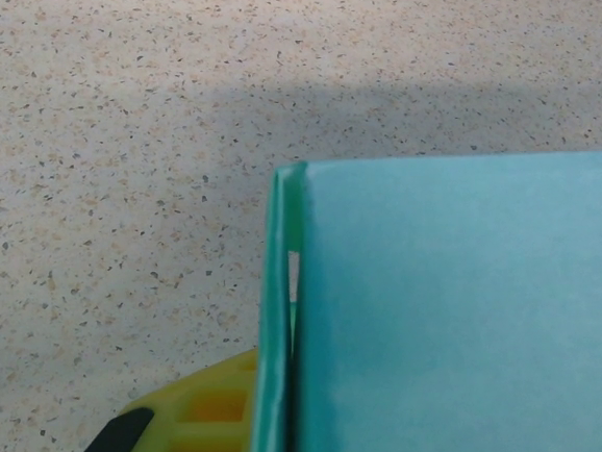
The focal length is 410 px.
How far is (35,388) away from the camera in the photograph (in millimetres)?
167

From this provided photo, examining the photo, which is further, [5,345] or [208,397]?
[5,345]

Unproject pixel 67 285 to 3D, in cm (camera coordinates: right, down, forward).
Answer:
(-10.8, 2.8, 18.5)

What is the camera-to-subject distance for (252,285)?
0.20 m

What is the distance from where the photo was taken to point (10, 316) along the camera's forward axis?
176mm

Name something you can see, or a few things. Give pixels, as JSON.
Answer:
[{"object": "paper box", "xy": [458, 311]}, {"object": "doubled card wall", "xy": [277, 333]}]

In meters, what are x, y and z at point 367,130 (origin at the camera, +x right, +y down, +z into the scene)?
(0.041, -0.059, 0.250)

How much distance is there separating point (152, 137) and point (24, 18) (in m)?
0.12

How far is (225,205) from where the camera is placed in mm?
214

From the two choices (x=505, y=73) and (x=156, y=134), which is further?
(x=505, y=73)

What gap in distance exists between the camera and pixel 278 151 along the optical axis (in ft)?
0.77

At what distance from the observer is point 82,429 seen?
0.17m

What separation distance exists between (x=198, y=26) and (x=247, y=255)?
158 millimetres

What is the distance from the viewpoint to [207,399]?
0.227ft

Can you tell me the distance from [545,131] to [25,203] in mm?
319

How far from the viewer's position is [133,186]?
20.9 cm

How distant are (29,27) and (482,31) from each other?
31.1 cm

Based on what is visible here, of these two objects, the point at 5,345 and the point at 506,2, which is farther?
the point at 506,2
